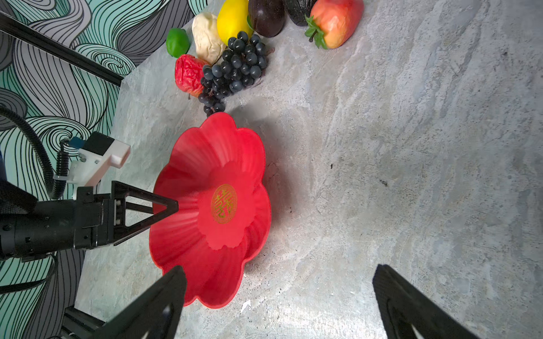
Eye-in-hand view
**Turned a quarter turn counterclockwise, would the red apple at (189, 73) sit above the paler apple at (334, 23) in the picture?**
no

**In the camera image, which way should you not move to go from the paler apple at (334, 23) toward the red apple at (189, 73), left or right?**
right

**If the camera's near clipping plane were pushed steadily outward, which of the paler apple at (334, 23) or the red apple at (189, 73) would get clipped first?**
the paler apple

